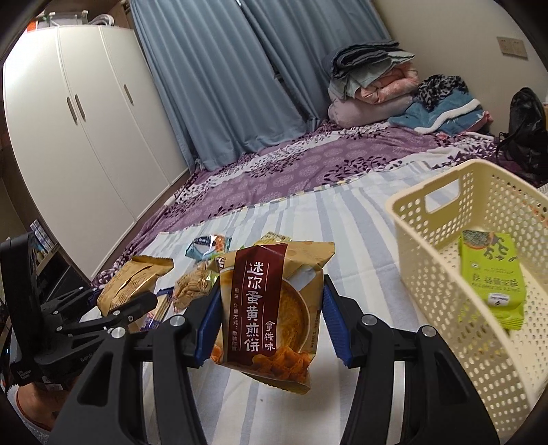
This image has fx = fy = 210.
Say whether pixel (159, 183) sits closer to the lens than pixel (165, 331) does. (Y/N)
N

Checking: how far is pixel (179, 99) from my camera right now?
1.274 metres

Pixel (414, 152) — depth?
0.645 metres

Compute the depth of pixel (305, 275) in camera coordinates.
0.106 metres

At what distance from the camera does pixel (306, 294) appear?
0.104 metres

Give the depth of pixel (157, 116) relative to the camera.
1.253 metres

